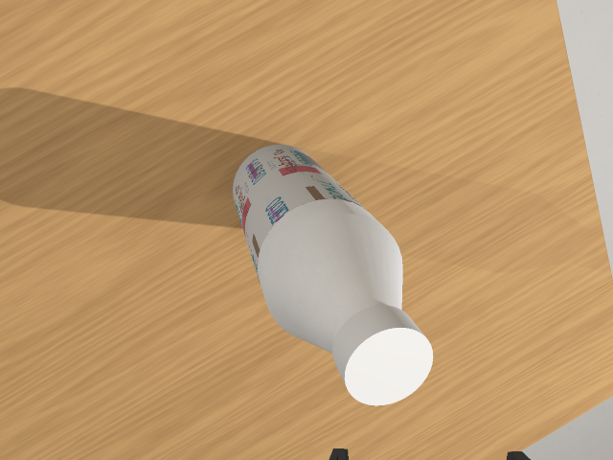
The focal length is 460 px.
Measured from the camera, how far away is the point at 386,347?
14.3 cm

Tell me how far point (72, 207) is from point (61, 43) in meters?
0.095

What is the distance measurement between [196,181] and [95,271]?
0.090m

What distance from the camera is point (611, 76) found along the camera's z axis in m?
1.261

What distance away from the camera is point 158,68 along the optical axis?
0.883 ft

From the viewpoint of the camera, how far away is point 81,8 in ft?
0.817

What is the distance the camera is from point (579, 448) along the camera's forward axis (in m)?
1.887

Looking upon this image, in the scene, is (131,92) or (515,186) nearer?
(131,92)

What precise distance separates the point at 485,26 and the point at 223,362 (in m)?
0.303

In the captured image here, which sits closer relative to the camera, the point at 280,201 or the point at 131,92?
the point at 280,201

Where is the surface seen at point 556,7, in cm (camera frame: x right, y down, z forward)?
(16.9, -15.1, 31.4)

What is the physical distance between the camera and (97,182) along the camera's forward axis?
0.285 metres

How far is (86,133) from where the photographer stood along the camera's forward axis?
273 mm

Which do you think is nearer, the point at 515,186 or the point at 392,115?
the point at 392,115

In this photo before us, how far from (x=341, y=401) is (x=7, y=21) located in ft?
1.169

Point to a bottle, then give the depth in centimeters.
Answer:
(330, 273), 16.8 centimeters

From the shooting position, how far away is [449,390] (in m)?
0.430

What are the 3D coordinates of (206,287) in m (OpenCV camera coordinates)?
(-0.071, 0.041, 0.330)
